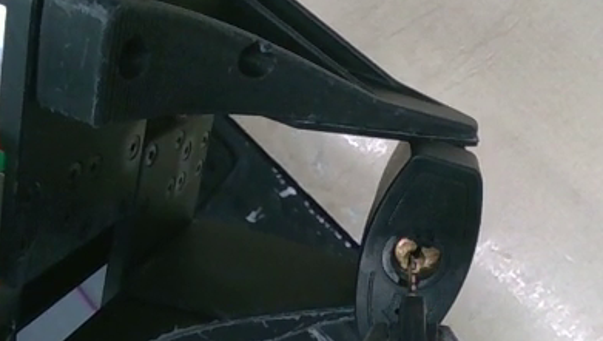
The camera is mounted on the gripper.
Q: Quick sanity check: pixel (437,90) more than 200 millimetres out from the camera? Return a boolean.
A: true
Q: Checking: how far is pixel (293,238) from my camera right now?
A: 45.1 centimetres
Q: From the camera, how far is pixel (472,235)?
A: 17.2 centimetres
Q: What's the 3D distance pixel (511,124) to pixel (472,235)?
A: 23.1 centimetres
